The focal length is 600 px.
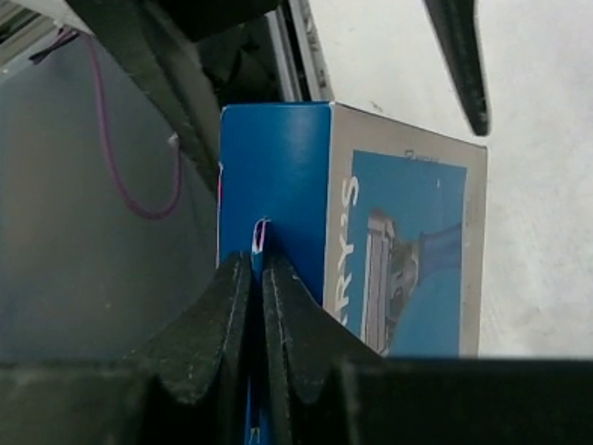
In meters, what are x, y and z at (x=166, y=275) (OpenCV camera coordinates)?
(-0.136, 0.055, 0.621)

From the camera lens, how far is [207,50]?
19.89 inches

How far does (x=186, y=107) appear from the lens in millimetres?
191

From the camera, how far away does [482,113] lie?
0.186 meters

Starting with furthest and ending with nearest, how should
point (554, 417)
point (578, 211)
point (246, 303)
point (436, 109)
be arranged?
point (436, 109)
point (578, 211)
point (246, 303)
point (554, 417)

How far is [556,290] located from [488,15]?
23.9 cm

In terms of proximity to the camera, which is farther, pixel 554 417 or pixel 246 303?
pixel 246 303

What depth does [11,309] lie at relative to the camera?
744 millimetres

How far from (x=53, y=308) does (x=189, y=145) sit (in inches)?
22.83

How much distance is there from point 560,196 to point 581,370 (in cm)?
44.8

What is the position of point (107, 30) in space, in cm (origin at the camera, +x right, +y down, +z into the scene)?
(-5.8, -5.9, 17.7)

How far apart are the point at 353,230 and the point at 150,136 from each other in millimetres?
572

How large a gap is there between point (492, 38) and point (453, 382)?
0.521 m

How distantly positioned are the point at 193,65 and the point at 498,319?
32.3 centimetres

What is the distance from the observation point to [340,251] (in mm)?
153

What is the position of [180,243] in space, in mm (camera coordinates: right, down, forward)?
(-123, 22, 624)

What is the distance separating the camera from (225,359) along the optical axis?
0.084 metres

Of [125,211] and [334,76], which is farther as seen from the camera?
[125,211]

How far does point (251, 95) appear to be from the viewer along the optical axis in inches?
22.57

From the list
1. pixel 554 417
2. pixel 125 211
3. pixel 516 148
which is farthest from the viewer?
pixel 125 211

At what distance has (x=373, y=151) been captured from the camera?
168 mm

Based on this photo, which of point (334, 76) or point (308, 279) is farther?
point (334, 76)

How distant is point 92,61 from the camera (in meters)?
0.790
